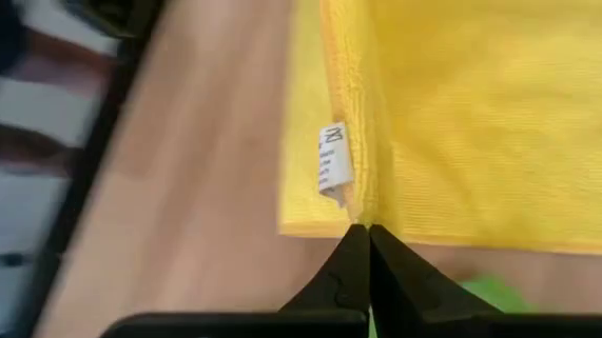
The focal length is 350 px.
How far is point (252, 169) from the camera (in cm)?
24.6
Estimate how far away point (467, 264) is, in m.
0.202
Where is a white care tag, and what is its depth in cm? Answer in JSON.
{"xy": [334, 175], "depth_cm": 12.5}
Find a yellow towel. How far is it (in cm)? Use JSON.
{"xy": [494, 94], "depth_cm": 21.2}
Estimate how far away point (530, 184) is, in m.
0.199
